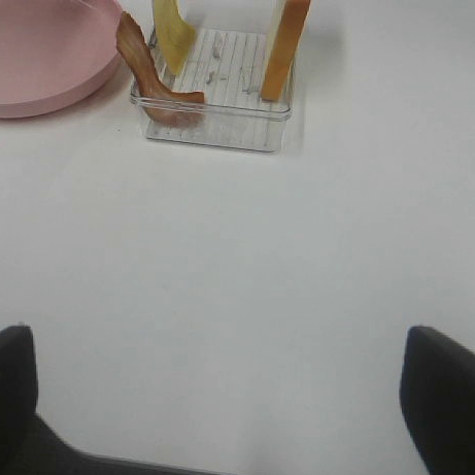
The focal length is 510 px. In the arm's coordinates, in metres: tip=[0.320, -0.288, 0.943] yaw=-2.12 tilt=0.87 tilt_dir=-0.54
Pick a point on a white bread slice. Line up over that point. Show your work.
White bread slice: pixel (287, 23)
Spot straight below the gripper: (219, 456)
Gap right in the picture ~ 0.058 m
Gap up in the picture ~ 0.313 m
Picture right, in the arm's axes = (cos(yaw), sin(yaw)) = (cos(-2.12), sin(-2.12)) = (-0.522, -0.853)
Picture up, in the arm's axes = (-sin(yaw), cos(yaw)) = (0.853, -0.522)
Move = gap right * picture right + gap up * picture up = 0.058 * (-0.522, -0.853) + 0.313 * (0.853, -0.522) = (0.237, -0.213) m
Goal = tip + move = (0.320, -0.288) + (0.237, -0.213) = (0.557, -0.501) m
Distance to move = sqrt(0.237**2 + (-0.213)**2) = 0.319 m
Lined up already (within 0.02 m)? 0.319 >= 0.02, so no
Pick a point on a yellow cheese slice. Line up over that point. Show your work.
Yellow cheese slice: pixel (175, 36)
Spot straight below the gripper: (219, 456)
Gap right in the picture ~ -0.038 m
Gap up in the picture ~ 0.371 m
Picture right, in the arm's axes = (cos(yaw), sin(yaw)) = (cos(-2.12), sin(-2.12)) = (-0.522, -0.853)
Picture up, in the arm's axes = (-sin(yaw), cos(yaw)) = (0.853, -0.522)
Move = gap right * picture right + gap up * picture up = -0.038 * (-0.522, -0.853) + 0.371 * (0.853, -0.522) = (0.336, -0.161) m
Goal = tip + move = (0.320, -0.288) + (0.336, -0.161) = (0.656, -0.449) m
Distance to move = sqrt(0.336**2 + (-0.161)**2) = 0.373 m
Lined up already (within 0.02 m)? 0.373 >= 0.02, so no
